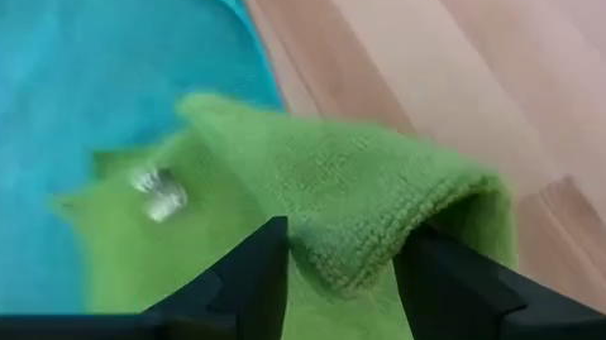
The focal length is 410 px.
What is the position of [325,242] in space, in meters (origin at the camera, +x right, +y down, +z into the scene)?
(0.005, 0.017, 0.098)

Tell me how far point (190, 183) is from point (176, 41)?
3.30 inches

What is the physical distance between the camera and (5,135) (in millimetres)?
233

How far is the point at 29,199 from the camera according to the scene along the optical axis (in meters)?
0.219

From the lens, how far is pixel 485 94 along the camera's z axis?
18.5cm

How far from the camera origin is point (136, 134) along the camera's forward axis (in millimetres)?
215

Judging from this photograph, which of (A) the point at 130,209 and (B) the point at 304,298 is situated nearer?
(B) the point at 304,298

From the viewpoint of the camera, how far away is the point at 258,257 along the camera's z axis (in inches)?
3.10

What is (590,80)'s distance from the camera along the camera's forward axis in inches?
6.96

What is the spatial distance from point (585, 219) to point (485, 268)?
0.401 ft

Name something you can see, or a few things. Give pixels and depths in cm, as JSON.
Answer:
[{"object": "green towel", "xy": [353, 248], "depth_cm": 9.2}]

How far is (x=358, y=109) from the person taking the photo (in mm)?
195

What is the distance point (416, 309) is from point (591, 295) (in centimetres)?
11.3

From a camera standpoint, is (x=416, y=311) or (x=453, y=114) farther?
(x=453, y=114)

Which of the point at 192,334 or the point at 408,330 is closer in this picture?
the point at 192,334

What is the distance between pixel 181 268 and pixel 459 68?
0.522ft

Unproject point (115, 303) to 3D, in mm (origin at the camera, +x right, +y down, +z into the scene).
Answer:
(-88, 63, 192)

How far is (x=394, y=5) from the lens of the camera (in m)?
0.205
